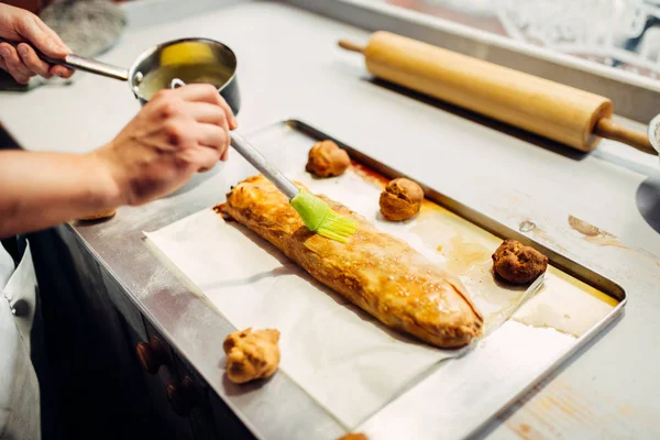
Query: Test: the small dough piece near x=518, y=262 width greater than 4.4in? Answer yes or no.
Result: No
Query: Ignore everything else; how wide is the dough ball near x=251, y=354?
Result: 2.1in
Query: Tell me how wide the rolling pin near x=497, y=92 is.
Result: 2.6in
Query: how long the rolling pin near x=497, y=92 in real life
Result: 17.3in
